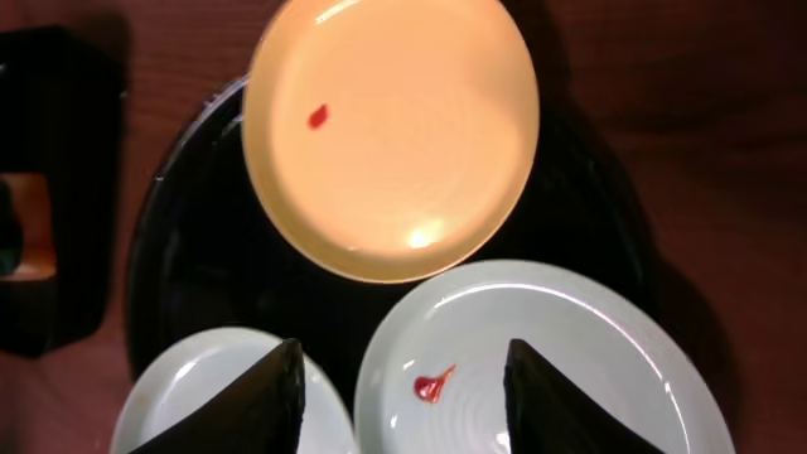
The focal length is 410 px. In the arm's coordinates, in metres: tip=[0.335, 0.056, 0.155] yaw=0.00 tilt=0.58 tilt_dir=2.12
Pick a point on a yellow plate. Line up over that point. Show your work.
Yellow plate: pixel (391, 100)
Going straight down, the gripper lands at: (482, 302)
Gap right in the picture ~ -0.055 m
Gap up in the picture ~ 0.119 m
Picture right, in the arm's axes = (cos(yaw), sin(yaw)) = (cos(0.00), sin(0.00)) = (1.000, 0.000)
Picture up, in the arm's axes = (-sin(yaw), cos(yaw)) = (0.000, 1.000)
Move = gap right * picture right + gap up * picture up = -0.055 * (1.000, 0.000) + 0.119 * (0.000, 1.000) = (-0.055, 0.119) m
New position = tip + move = (0.335, 0.056) + (-0.055, 0.119) = (0.280, 0.175) m
Distance to move = sqrt((-0.055)**2 + 0.119**2) = 0.131 m
Lined up to begin with (within 0.02 m)? 0.131 >= 0.02, so no
